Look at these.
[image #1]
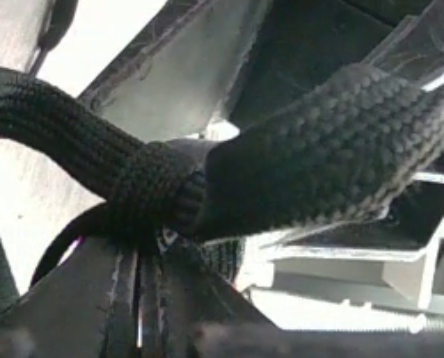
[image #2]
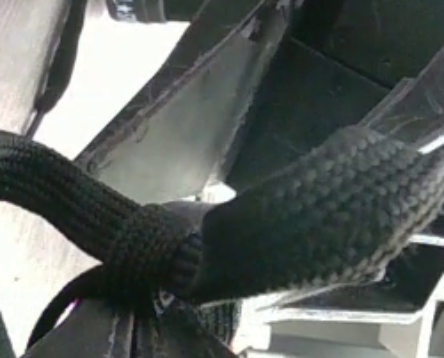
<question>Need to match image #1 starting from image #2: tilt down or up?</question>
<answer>down</answer>
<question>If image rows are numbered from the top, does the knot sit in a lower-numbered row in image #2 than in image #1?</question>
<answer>no</answer>
